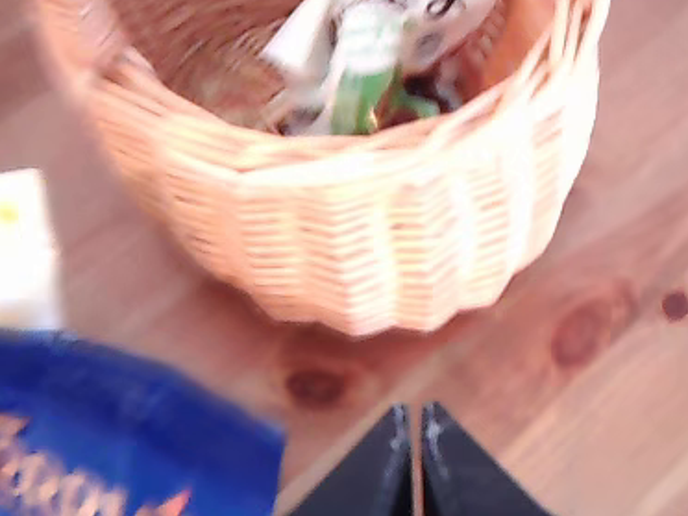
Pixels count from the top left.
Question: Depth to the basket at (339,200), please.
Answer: 29cm

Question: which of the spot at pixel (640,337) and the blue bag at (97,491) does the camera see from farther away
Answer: the spot at pixel (640,337)

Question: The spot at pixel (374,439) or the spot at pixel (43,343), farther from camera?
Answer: the spot at pixel (43,343)

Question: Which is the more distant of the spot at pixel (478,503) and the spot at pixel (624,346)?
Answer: the spot at pixel (624,346)

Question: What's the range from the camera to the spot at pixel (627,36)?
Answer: 48cm

